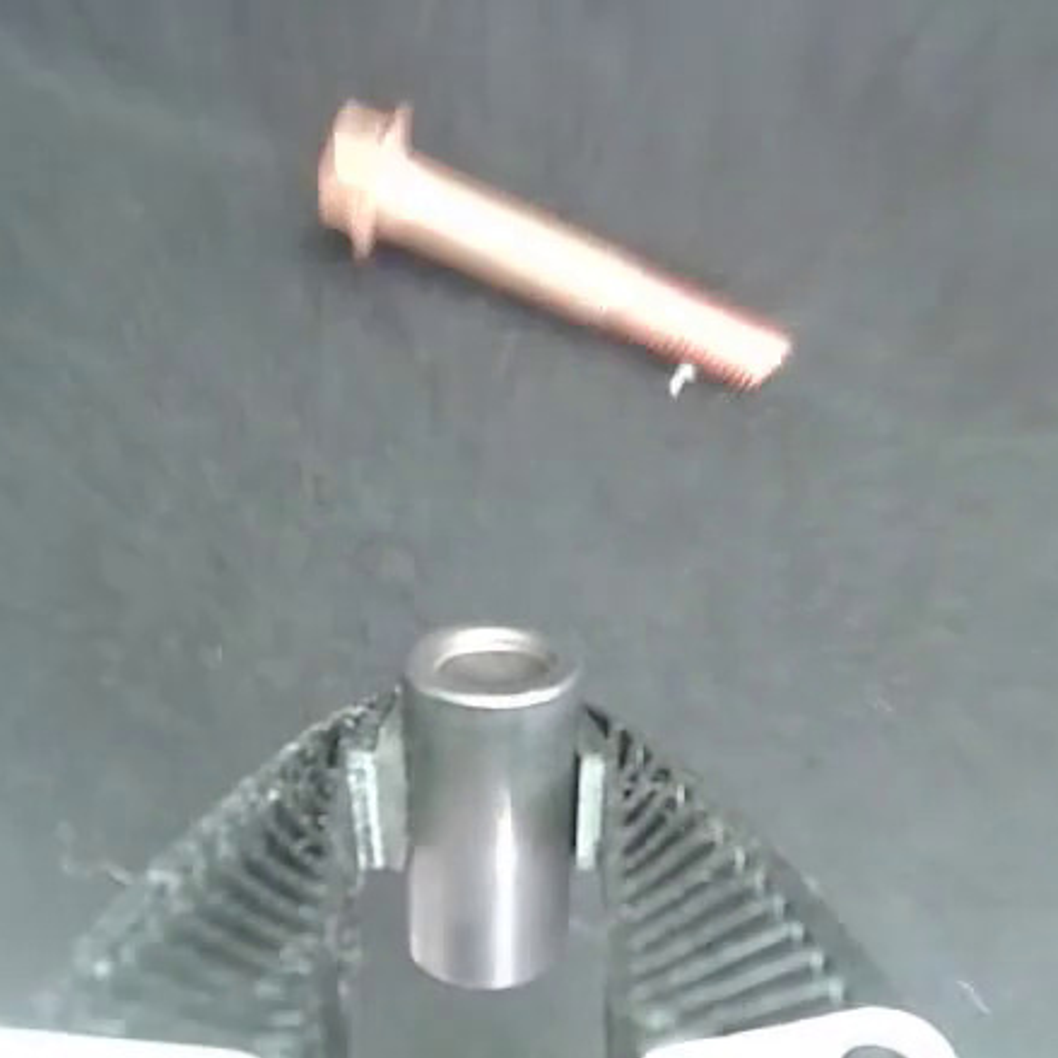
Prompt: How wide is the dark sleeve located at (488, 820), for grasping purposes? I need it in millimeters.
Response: 19 millimeters

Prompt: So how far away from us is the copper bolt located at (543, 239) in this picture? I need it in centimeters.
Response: 17.6 centimeters

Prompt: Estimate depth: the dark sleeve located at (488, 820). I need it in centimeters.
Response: 12.1 centimeters

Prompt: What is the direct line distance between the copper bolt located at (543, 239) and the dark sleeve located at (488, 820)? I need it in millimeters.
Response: 98 millimeters

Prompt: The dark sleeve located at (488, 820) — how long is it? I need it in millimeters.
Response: 43 millimeters

